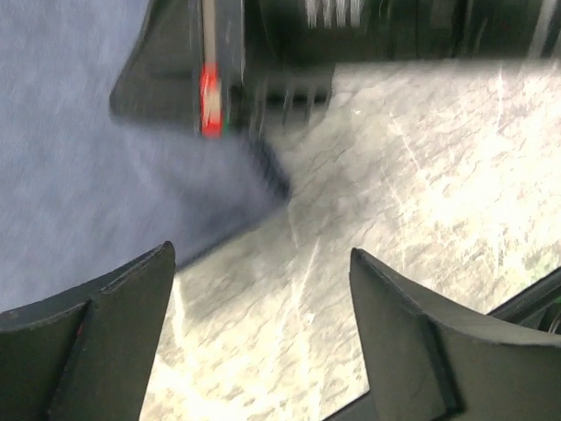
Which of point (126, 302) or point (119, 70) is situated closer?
point (126, 302)

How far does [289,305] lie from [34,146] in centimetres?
17.2

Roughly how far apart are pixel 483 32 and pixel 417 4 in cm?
1.8

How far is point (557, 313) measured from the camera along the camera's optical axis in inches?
10.52

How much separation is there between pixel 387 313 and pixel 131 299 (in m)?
0.07

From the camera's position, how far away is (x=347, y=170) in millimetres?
228

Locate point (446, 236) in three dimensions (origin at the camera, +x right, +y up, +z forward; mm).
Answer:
(115, -18, 251)

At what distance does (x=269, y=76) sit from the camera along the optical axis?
114 millimetres

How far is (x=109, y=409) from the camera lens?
9.3 centimetres

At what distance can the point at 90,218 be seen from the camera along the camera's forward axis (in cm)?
19.9

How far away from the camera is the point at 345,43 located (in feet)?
0.34

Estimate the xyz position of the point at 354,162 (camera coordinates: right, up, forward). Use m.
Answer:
(0.047, 0.031, 0.229)

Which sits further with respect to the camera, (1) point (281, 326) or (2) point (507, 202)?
(2) point (507, 202)

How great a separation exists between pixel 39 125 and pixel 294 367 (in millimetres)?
210

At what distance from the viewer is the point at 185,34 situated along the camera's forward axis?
139 millimetres

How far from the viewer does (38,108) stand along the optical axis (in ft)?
0.61

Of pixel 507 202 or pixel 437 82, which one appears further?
pixel 507 202

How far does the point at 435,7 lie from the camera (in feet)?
0.30

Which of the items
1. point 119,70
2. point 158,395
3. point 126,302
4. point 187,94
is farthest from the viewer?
point 158,395

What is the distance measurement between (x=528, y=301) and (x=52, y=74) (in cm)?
34.6

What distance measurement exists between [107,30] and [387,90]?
6.48 inches

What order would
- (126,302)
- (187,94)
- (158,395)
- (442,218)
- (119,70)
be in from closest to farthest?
(126,302)
(187,94)
(119,70)
(158,395)
(442,218)

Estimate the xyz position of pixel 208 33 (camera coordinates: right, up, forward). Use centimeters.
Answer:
(-2.3, 5.5, 11.2)
